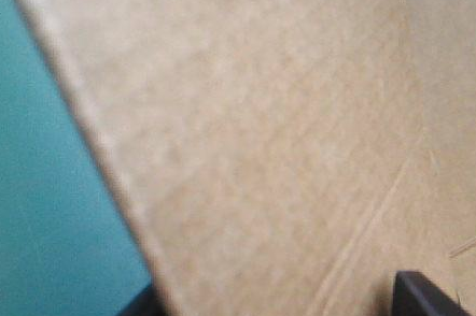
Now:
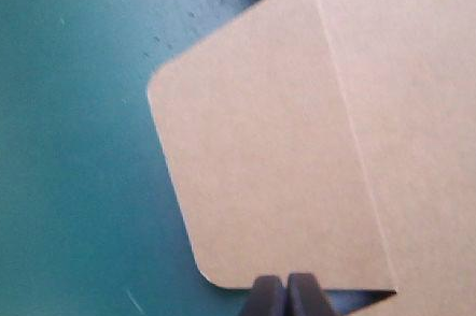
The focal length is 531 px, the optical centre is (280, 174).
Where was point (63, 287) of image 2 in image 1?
out of view
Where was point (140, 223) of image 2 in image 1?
out of view
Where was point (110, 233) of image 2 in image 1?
out of view
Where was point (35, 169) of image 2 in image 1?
out of view
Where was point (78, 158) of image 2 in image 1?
out of view
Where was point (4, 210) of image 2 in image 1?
out of view
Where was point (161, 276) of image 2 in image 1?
out of view
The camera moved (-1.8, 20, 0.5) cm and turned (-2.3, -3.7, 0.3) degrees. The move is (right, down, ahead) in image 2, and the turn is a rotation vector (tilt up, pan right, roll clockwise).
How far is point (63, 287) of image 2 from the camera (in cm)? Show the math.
Match in image 1: out of view, so can't triangulate
Depth ~ 32.4 cm
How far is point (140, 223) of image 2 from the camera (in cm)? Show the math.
Match in image 1: out of view, so can't triangulate
Depth ~ 33.6 cm
